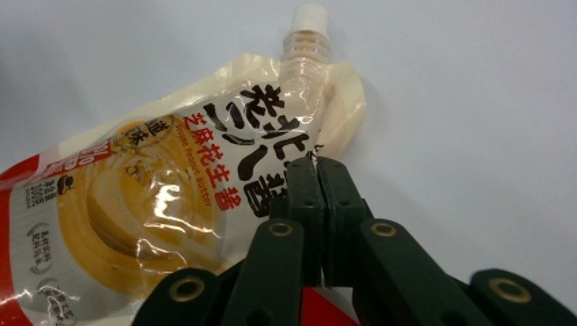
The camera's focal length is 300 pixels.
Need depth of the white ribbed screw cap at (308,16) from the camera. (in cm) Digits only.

11.6

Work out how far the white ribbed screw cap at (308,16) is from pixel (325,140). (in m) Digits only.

0.053

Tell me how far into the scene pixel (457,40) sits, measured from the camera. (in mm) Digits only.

145

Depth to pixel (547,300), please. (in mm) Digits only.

53

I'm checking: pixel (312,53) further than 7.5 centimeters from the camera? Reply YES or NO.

YES

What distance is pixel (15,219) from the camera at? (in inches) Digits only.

3.7

